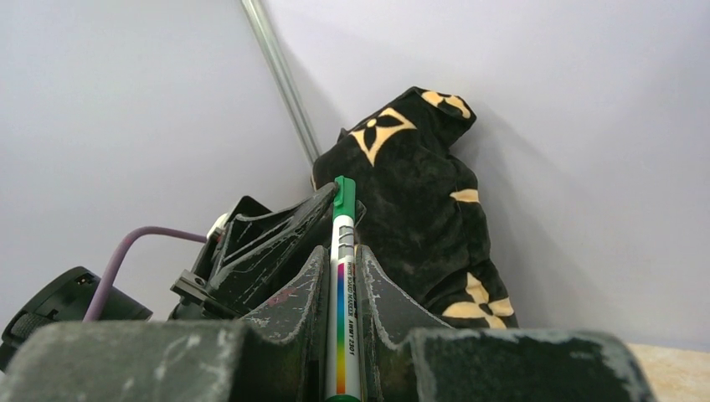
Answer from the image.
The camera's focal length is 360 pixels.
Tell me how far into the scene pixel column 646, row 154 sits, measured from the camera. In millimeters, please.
531 mm
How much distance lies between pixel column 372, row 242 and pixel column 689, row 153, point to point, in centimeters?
47.7 cm
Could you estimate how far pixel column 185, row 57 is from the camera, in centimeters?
72.9 cm
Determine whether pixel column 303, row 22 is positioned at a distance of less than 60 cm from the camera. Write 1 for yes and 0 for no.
0
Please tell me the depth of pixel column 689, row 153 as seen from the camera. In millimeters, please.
500 mm
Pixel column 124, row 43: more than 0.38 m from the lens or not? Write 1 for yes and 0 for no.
1
